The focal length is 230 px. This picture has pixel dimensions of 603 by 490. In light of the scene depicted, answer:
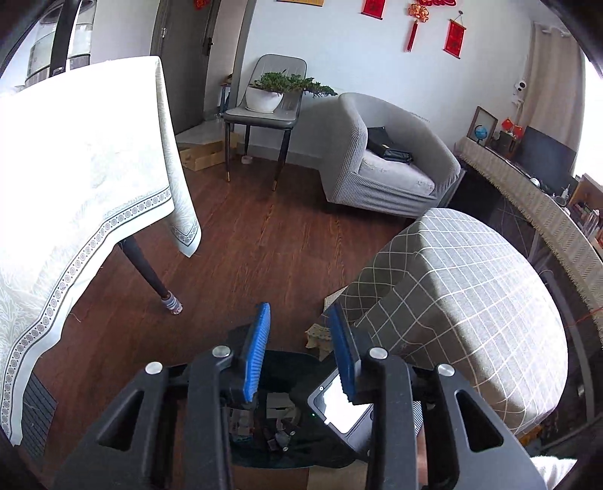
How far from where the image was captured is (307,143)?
5.192 feet

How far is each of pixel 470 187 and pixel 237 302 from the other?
171.3 centimetres

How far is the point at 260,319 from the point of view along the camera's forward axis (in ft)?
0.337

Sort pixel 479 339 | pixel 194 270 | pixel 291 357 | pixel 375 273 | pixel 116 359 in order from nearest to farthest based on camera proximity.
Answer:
pixel 479 339, pixel 291 357, pixel 375 273, pixel 116 359, pixel 194 270

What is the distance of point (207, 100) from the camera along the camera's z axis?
2.163 m

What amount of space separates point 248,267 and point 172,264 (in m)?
0.314

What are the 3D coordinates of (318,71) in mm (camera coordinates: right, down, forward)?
(125, -1203, 1220)

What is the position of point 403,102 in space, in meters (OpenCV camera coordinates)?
(0.733, -1.045, 1.278)

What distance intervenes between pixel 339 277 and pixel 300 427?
758 mm

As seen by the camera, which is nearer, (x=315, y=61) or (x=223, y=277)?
(x=223, y=277)

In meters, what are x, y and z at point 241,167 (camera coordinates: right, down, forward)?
(-0.409, -0.571, 1.512)

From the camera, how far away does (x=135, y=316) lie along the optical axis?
24.62 inches

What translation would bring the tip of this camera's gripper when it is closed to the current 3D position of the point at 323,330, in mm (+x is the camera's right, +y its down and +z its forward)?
(66, 185, 471)

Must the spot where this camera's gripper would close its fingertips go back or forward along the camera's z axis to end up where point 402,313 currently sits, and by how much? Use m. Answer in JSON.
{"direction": "forward", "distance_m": 0.151}

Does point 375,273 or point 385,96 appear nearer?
point 375,273

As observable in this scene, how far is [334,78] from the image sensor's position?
1244 millimetres

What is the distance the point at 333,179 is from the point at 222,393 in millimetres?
1154

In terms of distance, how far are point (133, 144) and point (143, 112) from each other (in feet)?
0.172

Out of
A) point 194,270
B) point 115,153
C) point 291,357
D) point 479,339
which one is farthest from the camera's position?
point 194,270

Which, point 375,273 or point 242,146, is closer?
point 375,273

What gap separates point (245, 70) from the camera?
1240mm

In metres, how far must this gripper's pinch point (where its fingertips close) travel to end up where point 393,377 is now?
0.075

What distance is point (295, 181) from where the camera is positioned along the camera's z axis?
58.95 inches

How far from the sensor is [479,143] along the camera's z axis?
1257 millimetres

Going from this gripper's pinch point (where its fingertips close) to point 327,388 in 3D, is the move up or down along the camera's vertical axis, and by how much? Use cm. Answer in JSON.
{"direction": "down", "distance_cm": 8.2}

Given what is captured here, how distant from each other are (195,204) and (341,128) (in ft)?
2.771

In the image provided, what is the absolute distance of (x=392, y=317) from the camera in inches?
11.68
